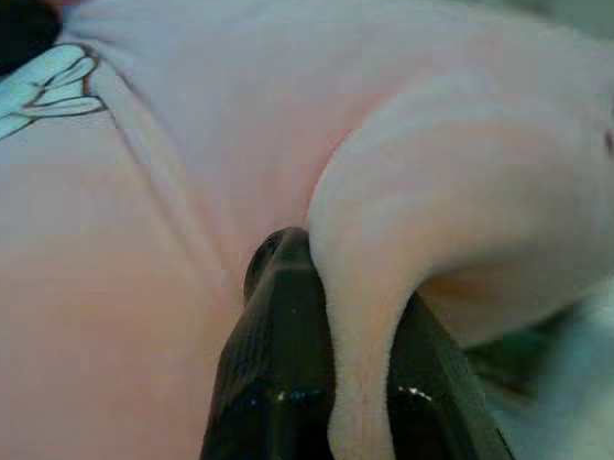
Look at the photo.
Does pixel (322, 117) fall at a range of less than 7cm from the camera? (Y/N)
N
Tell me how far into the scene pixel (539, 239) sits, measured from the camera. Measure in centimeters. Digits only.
8.8
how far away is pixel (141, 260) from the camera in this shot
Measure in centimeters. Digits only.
10.6
